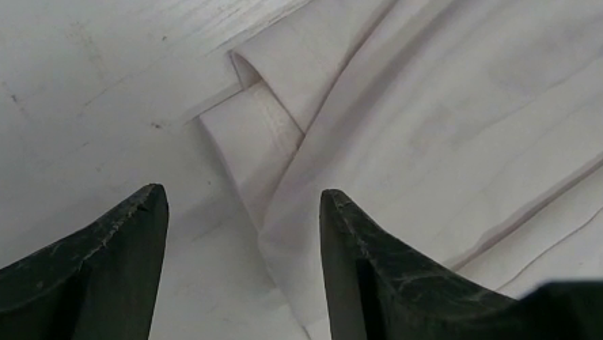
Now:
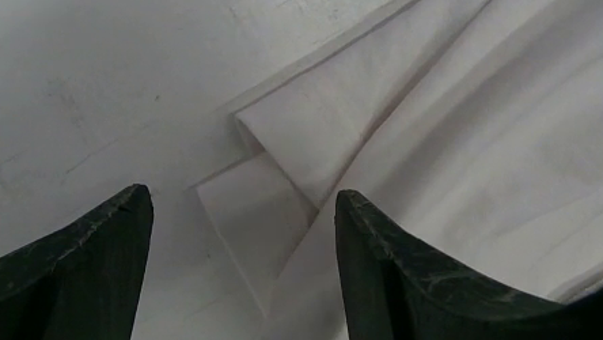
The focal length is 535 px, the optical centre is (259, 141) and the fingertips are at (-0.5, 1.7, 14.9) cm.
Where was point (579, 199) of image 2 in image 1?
[522, 108]
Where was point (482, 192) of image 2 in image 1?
[440, 102]
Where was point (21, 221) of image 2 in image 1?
[43, 150]
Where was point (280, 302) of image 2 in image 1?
[273, 215]
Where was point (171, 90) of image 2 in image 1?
[176, 31]
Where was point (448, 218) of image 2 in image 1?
[413, 126]
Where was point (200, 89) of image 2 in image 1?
[202, 28]
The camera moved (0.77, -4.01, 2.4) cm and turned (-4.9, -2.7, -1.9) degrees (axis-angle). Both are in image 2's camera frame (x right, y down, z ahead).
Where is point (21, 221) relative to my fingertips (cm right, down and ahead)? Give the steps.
Match in image 1: (43, 150)
Lens distortion: small
Without the rotation = (43, 150) rotated by (4.9, 2.7, 1.9) degrees = (72, 98)
Shift in y = 98 - 221 = -123 px
Pixels from centre = 98 - 141 = -43 px
Depth = (focal length * move down - pixels from centre * move ahead) / shift = (535 * (-4.01) - (-43) * 2.4) / (-123) = (-2145.35 - (-103.2)) / (-123) = -2042.15 / (-123) = 16.6 cm
Right of the camera = (x - centre x) * depth / focal length = (21 - 259) * 16.6 / 535 = -7.4 cm
Down from the camera = (y - centre y) * depth / focal length = (221 - 141) * 16.6 / 535 = 2.5 cm
From the fingertips = (right, down, depth) - fingertips = (-7.4, 2.5, 16.6) - (-0.5, 1.7, 14.9) = (-6.9, 0.8, 1.7) cm
Would the fingertips close on that exact spot? no
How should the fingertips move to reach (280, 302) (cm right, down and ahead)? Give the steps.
Match in image 1: (273, 215)
Lens distortion: small
Without the rotation = (273, 215) rotated by (4.9, 2.7, 1.9) degrees = (296, 170)
Shift in y = 170 - 302 = -132 px
Pixels from centre = 170 - 141 = 29 px
Depth = (focal length * move down - pixels from centre * move ahead) / shift = (535 * (-4.01) - 29 * 2.4) / (-132) = (-2145.35 - 69.6) / (-132) = -2214.95 / (-132) = 16.8 cm
Right of the camera = (x - centre x) * depth / focal length = (280 - 259) * 16.8 / 535 = 0.7 cm
Down from the camera = (y - centre y) * depth / focal length = (302 - 141) * 16.8 / 535 = 5.1 cm
From the fingertips = (right, down, depth) - fingertips = (0.7, 5.1, 16.8) - (-0.5, 1.7, 14.9) = (1.2, 3.4, 1.9) cm
Would the fingertips close on that exact spot? no
